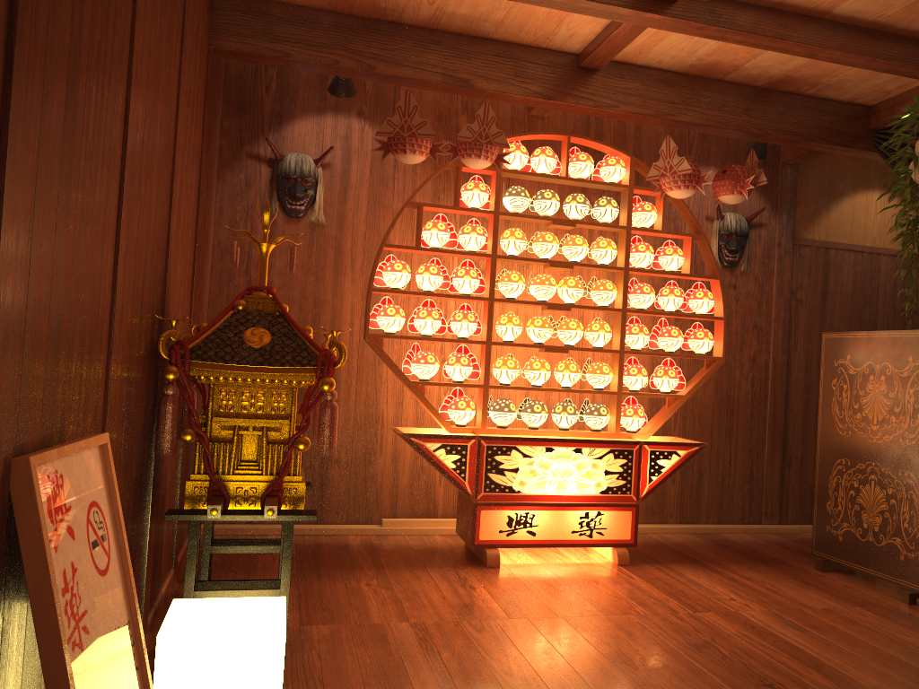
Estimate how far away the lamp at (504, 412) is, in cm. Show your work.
Opposite edges: (502, 398), (502, 428)
Actual size ~ 15.5 cm
Apparent size = 428 - 398 = 30 px
Focal length ~ 790 px
Distance from the camera = focal length * actual size / apparent size = 790 * 15.5 / 30 = 408.2 cm
